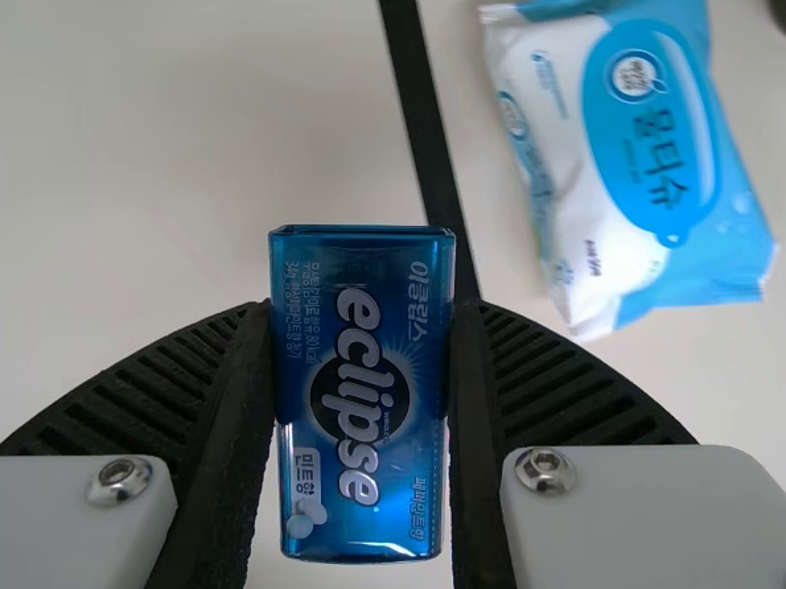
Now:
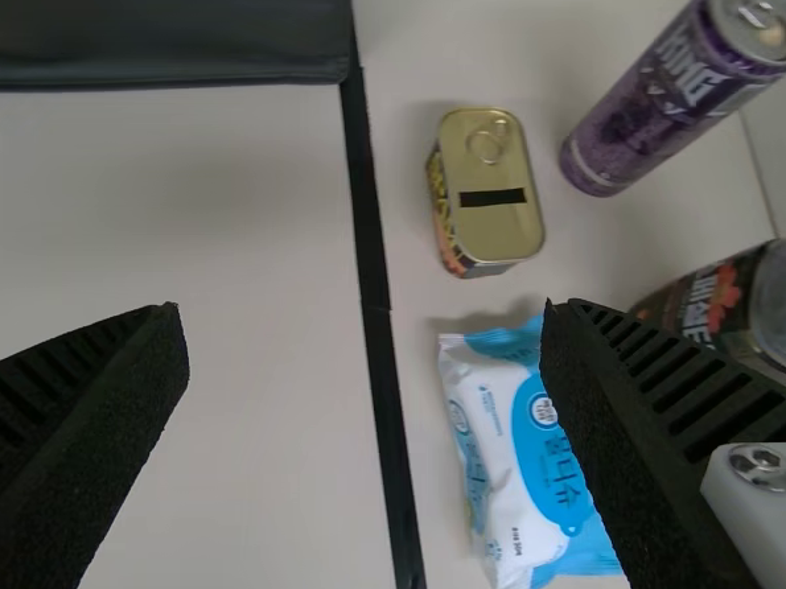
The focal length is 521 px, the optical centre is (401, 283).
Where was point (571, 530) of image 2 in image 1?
[672, 239]
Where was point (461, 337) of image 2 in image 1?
[512, 7]
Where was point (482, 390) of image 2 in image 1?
[537, 59]
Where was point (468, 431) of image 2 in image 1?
[525, 131]
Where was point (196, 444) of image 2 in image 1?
[206, 192]
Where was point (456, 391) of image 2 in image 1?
[502, 72]
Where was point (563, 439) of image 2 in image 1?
[662, 113]
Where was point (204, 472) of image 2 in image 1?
[220, 221]
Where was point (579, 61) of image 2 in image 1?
out of view
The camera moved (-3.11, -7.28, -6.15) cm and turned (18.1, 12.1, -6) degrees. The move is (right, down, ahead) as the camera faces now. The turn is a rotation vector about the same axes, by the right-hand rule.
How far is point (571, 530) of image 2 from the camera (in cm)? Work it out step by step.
In image 1: (672, 239)
Lens distortion: small
Without the rotation = (672, 239) rotated by (-18.1, -12.1, 6) degrees = (544, 425)
Shift in y = 425 - 530 = -105 px
Pixels from centre = 425 - 283 = 142 px
Depth = (focal length * move down - pixels from centre * move ahead) / shift = (521 * (-7.28) - 142 * (-6.15)) / (-105) = (-3792.88 - (-873.3)) / (-105) = -2919.58 / (-105) = 27.8 cm
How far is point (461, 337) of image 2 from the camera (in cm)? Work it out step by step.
In image 1: (512, 7)
Lens distortion: small
Without the rotation = (512, 7) rotated by (-18.1, -12.1, 6) degrees = (411, 203)
Shift in y = 203 - 337 = -134 px
Pixels from centre = 203 - 283 = -80 px
Depth = (focal length * move down - pixels from centre * move ahead) / shift = (521 * (-7.28) - (-80) * (-6.15)) / (-134) = (-3792.88 - 492) / (-134) = -4284.88 / (-134) = 32.0 cm
